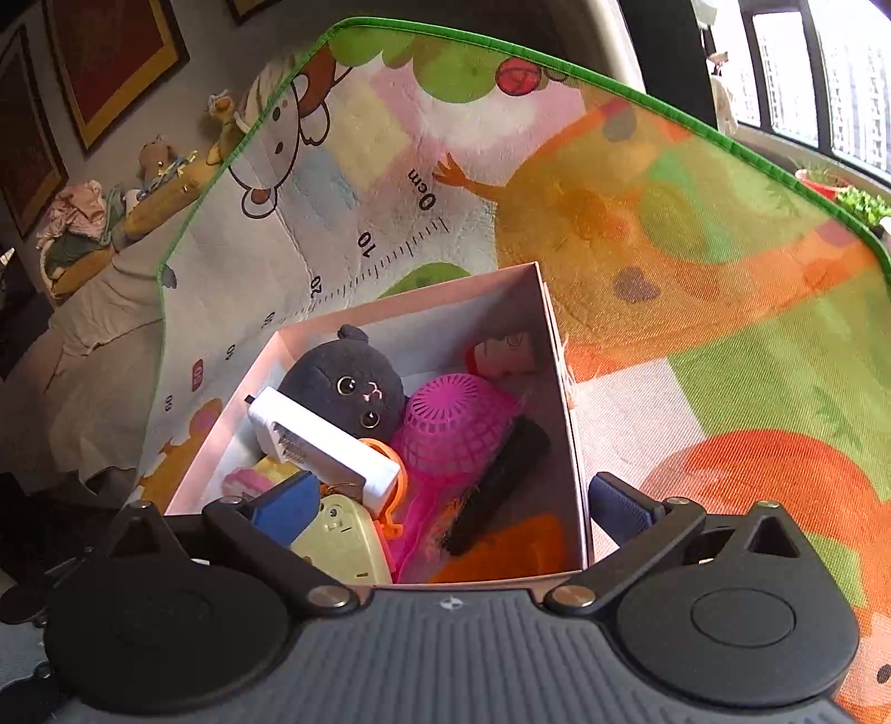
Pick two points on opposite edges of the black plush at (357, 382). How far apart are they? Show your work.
Real size ≈ 6.4 cm
Opposite edges: (307, 352), (403, 411)
Size in the image = √((403 − 307)² + (411 − 352)²) = 113 px
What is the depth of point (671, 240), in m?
0.286
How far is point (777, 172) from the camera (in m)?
0.225
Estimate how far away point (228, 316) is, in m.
0.606
